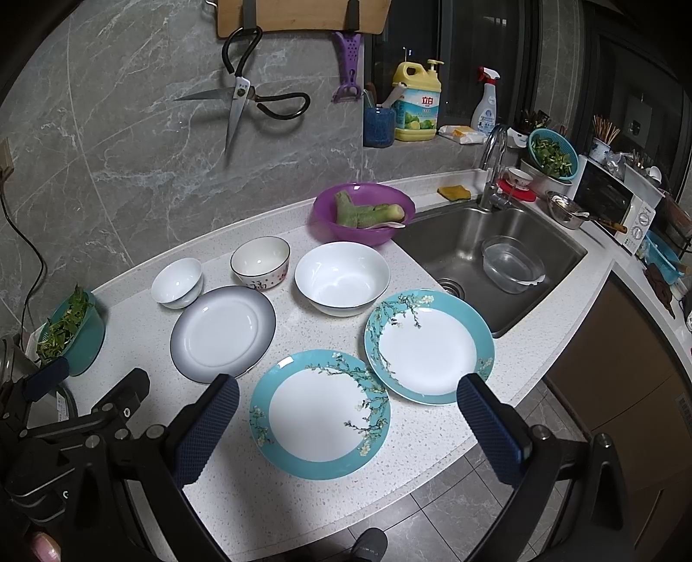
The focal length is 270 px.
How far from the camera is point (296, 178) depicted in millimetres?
525

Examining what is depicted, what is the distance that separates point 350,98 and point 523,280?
0.77 m

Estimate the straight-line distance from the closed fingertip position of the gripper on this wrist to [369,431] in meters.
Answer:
0.21

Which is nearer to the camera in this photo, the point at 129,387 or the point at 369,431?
the point at 129,387

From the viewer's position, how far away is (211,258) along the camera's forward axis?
531 millimetres

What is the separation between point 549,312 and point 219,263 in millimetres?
714

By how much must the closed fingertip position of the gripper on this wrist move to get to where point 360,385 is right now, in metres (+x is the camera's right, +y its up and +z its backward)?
(0.019, -0.080, -0.212)

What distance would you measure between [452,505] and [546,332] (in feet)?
2.95

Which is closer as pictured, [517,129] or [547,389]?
[517,129]

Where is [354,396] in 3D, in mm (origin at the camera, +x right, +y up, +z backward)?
(12, -129, -331)

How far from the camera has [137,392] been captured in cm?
10.4

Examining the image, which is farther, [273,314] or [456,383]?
[273,314]

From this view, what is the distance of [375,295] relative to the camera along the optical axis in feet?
1.43

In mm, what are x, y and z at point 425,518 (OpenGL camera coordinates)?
(326, -907, -769)

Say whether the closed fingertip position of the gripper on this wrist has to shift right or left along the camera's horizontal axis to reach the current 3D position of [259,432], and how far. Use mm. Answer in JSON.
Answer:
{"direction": "left", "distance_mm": 110}

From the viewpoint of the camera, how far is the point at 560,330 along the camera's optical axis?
409mm

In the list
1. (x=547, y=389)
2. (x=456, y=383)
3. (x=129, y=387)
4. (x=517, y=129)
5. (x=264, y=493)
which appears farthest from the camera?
(x=547, y=389)

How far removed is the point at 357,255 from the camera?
0.47m

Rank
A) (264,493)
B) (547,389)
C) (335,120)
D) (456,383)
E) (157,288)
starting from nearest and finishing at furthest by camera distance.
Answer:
1. (264,493)
2. (456,383)
3. (157,288)
4. (335,120)
5. (547,389)

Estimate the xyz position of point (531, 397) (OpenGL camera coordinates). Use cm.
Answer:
(99.1, -53.3, -108.9)

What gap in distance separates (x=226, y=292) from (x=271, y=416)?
0.25m

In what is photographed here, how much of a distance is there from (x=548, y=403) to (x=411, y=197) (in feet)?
4.27

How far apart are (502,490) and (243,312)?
1.27 metres

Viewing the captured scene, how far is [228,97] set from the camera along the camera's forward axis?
1.008 feet

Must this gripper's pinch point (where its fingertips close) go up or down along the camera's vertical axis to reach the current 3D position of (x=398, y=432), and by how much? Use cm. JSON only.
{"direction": "down", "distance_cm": 13.6}

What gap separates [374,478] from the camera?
262 mm

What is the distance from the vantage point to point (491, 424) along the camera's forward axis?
0.07 m
